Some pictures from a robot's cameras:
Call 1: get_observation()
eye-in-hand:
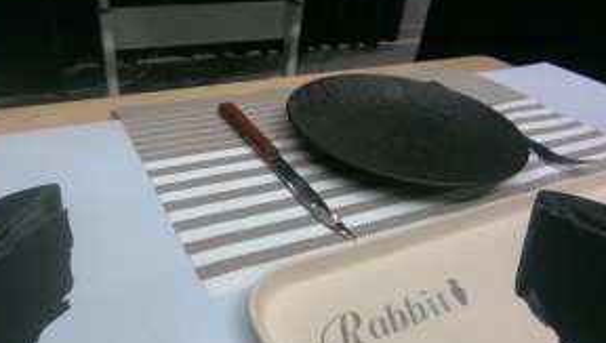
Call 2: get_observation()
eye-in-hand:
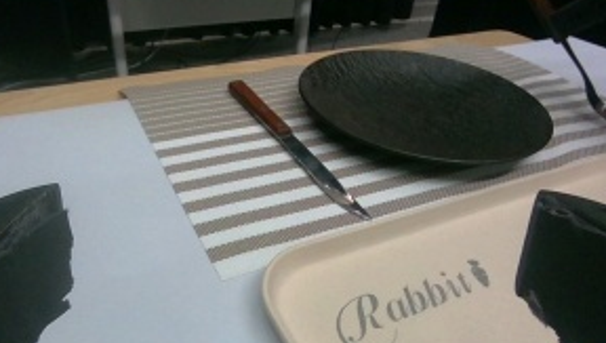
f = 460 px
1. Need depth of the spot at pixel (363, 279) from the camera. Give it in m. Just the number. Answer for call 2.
0.251
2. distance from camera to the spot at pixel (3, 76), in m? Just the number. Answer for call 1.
1.594
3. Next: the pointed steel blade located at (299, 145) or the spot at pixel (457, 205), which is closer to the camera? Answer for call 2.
spot at pixel (457, 205)
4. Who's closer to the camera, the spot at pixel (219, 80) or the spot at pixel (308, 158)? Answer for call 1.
spot at pixel (308, 158)
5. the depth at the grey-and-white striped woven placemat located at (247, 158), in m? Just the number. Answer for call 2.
0.340
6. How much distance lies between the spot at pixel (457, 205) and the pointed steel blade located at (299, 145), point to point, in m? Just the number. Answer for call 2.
0.119
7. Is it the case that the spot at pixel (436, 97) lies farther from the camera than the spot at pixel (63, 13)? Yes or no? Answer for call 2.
No
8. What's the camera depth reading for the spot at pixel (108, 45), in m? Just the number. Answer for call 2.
1.954
